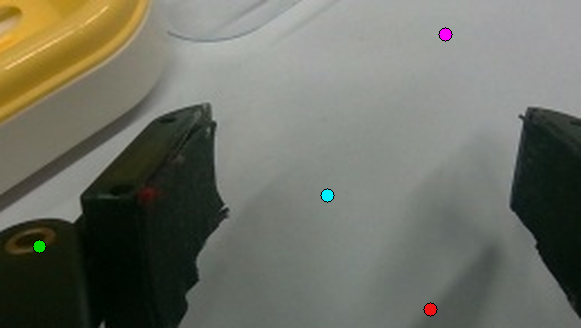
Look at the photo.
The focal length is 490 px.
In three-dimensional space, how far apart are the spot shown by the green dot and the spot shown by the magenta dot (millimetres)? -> 119 mm or so.
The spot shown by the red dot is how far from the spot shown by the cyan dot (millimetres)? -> Best guess: 36 mm.
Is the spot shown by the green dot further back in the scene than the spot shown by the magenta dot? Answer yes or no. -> No
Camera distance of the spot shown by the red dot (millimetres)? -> About 111 mm from the camera.
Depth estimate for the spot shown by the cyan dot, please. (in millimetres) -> 124 mm.
